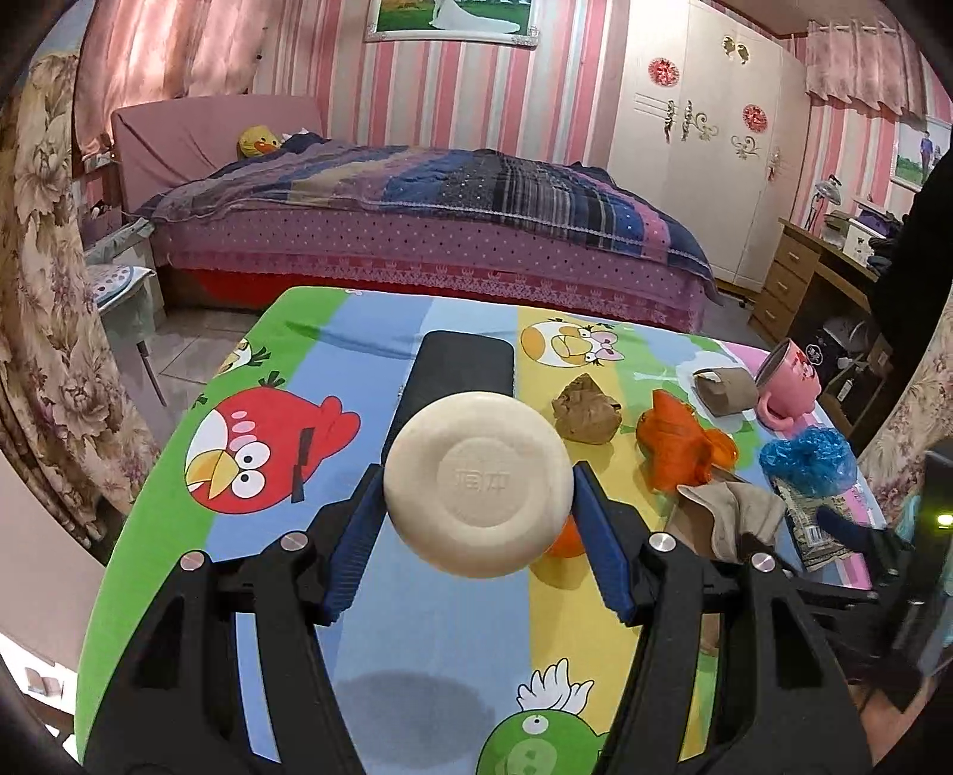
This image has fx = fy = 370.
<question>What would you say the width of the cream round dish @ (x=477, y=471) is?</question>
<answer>5.7 centimeters</answer>
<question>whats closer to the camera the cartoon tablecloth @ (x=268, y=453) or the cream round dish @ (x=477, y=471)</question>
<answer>the cream round dish</answer>
